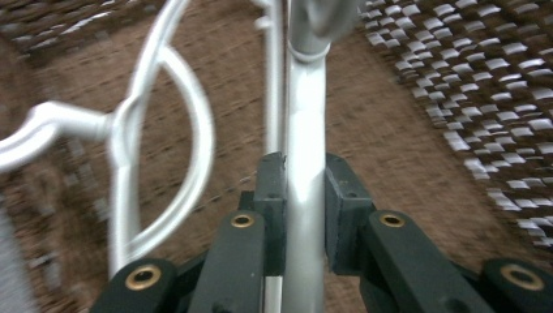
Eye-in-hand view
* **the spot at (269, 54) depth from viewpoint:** 23 centimeters.
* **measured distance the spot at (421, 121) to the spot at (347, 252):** 18 centimeters.
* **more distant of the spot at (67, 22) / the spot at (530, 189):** The spot at (67, 22).
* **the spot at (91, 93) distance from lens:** 22 centimeters.
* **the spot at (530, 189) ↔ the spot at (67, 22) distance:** 35 centimeters.
